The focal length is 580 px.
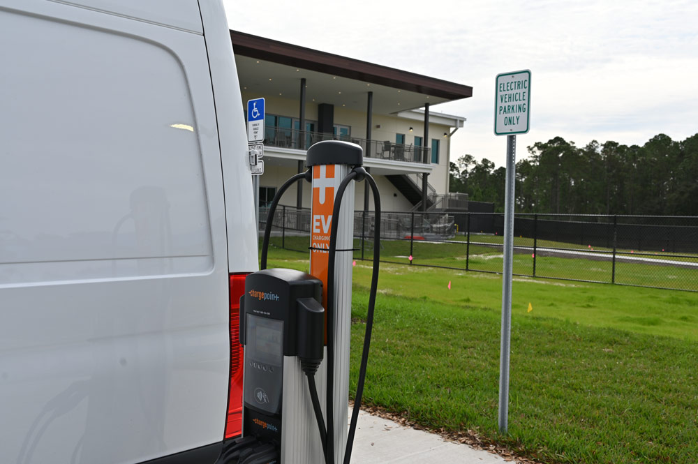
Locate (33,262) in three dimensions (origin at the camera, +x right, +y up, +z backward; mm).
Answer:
(-936, -91, -1714)

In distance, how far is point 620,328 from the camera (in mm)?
8812

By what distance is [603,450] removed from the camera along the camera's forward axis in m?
3.98

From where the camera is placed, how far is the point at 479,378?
5.64 metres

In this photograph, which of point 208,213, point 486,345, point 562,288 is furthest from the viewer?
point 562,288

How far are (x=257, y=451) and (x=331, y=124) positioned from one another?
120ft

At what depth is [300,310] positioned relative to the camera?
2.17 m

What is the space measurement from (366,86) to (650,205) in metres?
53.3

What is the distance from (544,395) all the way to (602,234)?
21.7 metres

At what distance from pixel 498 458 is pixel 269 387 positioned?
2.41m

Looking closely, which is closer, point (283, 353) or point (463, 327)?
point (283, 353)

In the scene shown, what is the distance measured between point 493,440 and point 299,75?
28396 mm

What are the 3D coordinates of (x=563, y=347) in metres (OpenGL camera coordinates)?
(2.59, -1.40, -6.97)

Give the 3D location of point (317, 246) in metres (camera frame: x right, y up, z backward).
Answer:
(-0.13, -0.06, -2.42)

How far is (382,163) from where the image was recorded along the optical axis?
33875 mm

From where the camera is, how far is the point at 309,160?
249 cm

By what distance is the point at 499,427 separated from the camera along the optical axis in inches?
170

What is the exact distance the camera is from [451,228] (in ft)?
104

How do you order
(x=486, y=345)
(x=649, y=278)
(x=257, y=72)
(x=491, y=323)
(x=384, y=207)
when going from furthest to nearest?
(x=384, y=207), (x=257, y=72), (x=649, y=278), (x=491, y=323), (x=486, y=345)

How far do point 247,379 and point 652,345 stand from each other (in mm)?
6492

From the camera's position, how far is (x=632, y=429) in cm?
440

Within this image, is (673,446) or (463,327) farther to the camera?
(463,327)

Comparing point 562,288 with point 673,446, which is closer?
point 673,446
